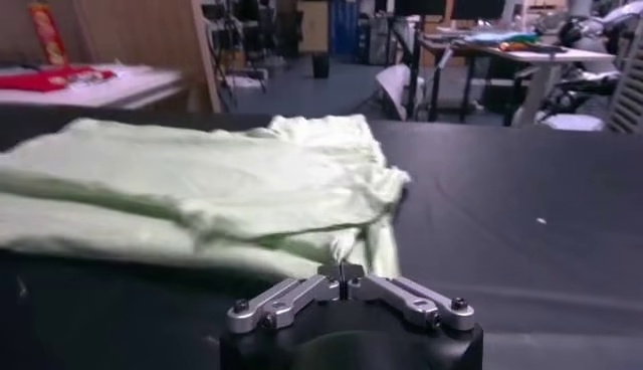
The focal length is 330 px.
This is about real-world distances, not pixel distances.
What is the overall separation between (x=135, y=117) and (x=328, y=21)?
700.2 centimetres

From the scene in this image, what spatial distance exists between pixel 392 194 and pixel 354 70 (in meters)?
5.49

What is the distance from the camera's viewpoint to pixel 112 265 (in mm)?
274

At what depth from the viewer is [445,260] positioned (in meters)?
0.27

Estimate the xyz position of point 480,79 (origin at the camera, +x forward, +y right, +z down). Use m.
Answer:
(3.628, 1.735, -1.216)

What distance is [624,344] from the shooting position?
0.20 meters

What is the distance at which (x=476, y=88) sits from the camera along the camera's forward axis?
143.76 inches

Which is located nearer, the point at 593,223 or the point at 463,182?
the point at 593,223

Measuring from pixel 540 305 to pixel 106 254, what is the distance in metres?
0.33

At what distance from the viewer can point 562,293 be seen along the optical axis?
240 millimetres

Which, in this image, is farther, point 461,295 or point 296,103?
point 296,103

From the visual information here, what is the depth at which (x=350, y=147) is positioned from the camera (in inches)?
17.98

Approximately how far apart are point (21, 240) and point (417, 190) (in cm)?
37.8

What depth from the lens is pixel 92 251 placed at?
27.0 centimetres

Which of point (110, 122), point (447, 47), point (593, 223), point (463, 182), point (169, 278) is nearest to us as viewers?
point (169, 278)

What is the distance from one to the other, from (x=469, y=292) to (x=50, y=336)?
0.948 ft

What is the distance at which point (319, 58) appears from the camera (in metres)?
4.92

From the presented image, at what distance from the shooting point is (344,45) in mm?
7036

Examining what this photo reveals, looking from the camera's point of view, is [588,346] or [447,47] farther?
[447,47]

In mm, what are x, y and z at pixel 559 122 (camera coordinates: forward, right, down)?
(2256, 1623, -469)

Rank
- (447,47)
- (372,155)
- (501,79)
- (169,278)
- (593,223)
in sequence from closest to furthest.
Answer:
(169,278), (593,223), (372,155), (447,47), (501,79)

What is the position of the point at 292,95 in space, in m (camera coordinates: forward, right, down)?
(4.111, -0.382, -1.182)

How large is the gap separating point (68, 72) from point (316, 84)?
3.86 m
